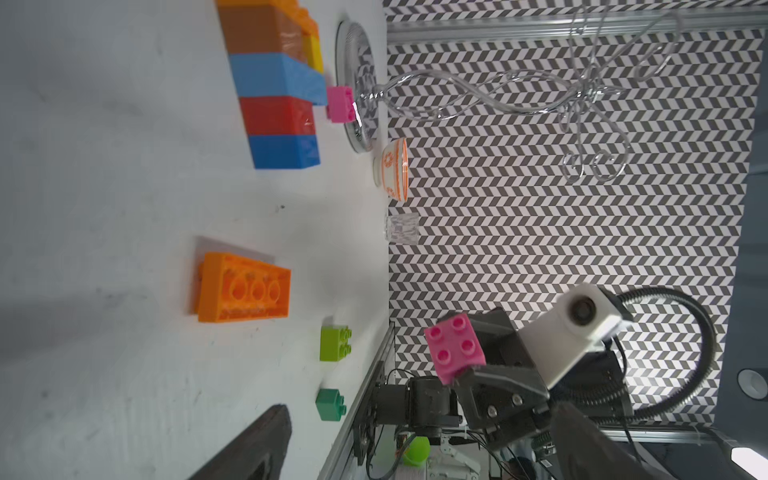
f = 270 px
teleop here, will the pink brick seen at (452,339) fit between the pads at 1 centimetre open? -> no
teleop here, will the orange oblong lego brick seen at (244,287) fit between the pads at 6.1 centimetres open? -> yes
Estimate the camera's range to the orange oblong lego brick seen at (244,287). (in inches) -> 6 inches
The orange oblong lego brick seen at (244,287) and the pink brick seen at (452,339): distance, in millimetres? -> 127 millimetres
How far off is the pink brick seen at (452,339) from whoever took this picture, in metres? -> 0.17 metres
